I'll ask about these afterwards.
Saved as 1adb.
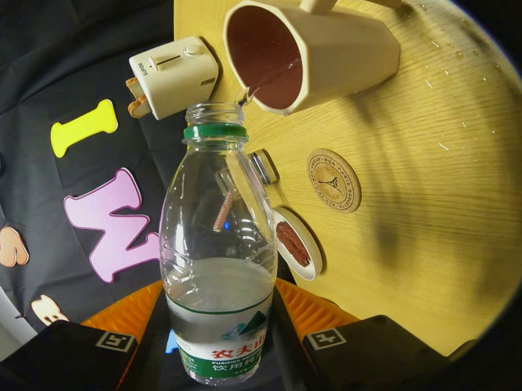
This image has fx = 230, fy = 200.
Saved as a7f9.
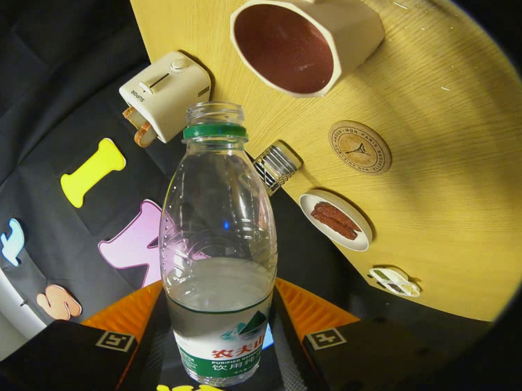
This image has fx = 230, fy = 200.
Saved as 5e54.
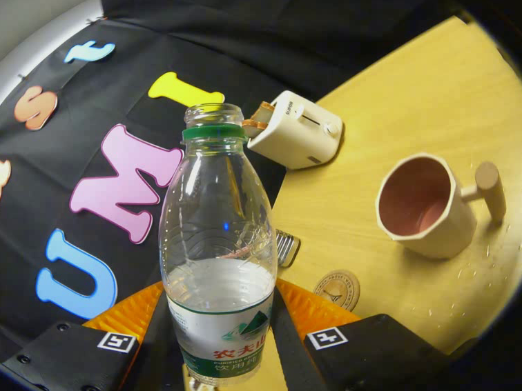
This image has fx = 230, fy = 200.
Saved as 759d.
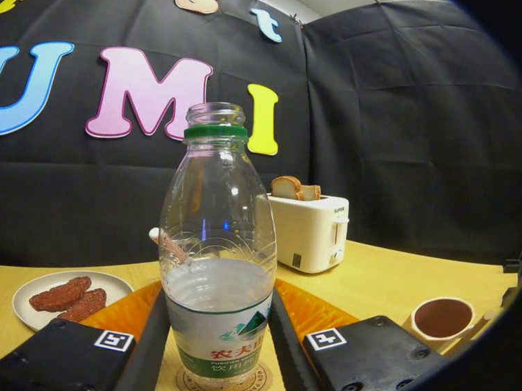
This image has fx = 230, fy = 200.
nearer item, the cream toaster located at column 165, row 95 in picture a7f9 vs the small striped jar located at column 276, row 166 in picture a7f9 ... The cream toaster.
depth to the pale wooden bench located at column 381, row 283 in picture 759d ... 36.7 centimetres.
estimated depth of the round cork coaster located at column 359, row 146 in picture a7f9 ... 29.5 centimetres.
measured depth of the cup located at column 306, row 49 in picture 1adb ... 7.5 centimetres.
